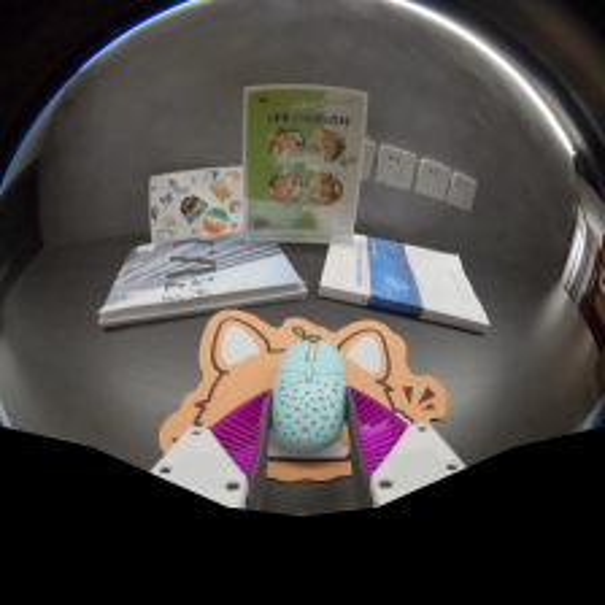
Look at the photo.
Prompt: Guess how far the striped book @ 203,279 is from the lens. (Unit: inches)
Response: about 12.6 inches

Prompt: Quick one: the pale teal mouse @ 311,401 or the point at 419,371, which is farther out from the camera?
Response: the point at 419,371

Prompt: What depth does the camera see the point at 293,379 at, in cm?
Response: about 15.0 centimeters

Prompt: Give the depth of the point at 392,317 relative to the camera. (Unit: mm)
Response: about 321 millimeters

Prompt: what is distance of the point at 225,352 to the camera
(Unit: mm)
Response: about 236 millimeters

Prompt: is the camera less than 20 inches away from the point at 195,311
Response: yes

